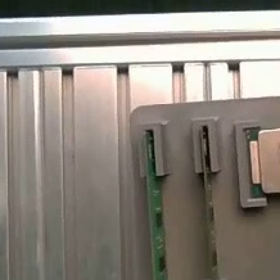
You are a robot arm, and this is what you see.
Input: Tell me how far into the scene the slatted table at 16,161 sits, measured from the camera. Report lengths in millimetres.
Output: about 383 millimetres
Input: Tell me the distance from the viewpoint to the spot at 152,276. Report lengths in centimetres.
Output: about 35.9 centimetres
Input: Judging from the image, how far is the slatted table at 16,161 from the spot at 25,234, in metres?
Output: about 0.053 metres
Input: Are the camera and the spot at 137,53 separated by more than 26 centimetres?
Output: yep
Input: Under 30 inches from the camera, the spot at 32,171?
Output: yep
